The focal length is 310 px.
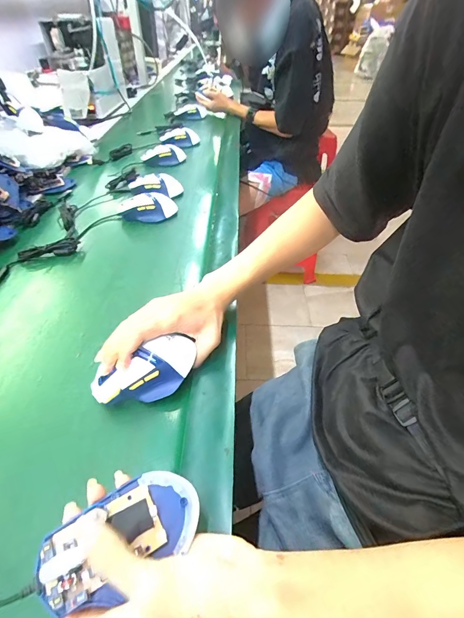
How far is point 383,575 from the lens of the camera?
22.2 centimetres

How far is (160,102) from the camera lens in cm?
167.6

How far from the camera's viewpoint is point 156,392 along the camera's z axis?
1.113 ft

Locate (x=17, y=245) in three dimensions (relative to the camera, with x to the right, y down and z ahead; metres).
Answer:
(-0.400, -0.118, 0.575)

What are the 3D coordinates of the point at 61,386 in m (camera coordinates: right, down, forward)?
(-0.209, 0.095, 0.377)

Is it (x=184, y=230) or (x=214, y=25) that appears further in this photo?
(x=214, y=25)

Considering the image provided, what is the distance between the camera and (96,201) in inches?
27.20

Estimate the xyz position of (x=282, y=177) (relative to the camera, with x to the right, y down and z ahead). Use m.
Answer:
(0.203, -0.530, 1.274)

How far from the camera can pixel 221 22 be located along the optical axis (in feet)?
3.409

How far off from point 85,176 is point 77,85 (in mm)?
680

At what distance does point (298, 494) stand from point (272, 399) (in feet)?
0.392

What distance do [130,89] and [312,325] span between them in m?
1.360

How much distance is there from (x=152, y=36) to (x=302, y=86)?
3.711 feet

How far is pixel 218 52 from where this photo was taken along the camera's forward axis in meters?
1.116

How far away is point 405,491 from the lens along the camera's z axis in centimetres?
31.4

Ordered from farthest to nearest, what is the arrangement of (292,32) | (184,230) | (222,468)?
1. (292,32)
2. (184,230)
3. (222,468)

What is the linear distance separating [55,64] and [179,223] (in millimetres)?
871

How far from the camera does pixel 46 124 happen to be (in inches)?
32.27

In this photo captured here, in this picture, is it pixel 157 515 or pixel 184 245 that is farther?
pixel 184 245

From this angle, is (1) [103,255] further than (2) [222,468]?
Yes

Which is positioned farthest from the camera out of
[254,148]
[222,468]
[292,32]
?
[254,148]

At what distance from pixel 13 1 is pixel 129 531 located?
1.508 metres

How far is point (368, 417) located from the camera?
0.339 metres
